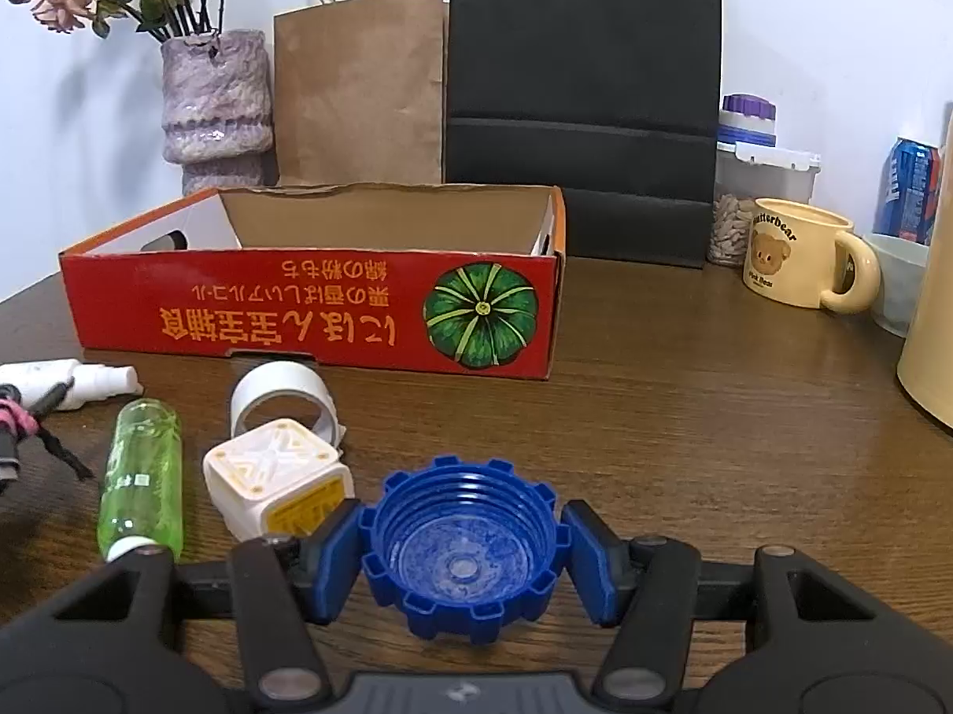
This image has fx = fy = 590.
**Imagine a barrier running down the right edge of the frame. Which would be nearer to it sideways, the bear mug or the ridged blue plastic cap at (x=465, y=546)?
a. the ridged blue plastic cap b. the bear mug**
b.

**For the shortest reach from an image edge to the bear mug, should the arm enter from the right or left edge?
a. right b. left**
a.

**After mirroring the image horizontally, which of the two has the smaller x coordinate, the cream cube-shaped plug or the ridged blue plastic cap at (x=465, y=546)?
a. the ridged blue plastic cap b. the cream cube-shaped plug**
a.

